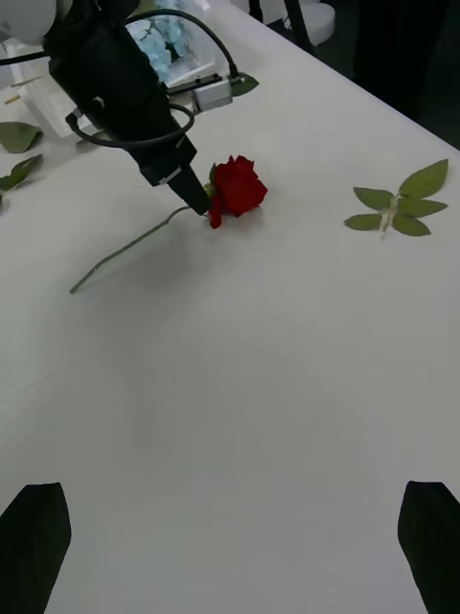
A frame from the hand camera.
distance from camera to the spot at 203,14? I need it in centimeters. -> 67.0 cm.
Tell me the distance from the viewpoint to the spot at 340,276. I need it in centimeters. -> 44.9 cm.
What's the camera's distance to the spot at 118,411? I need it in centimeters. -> 42.3 cm.
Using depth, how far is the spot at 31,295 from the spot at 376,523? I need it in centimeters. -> 51.5 cm.
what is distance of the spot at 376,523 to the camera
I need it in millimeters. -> 316 mm.
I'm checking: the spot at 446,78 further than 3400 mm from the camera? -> No.
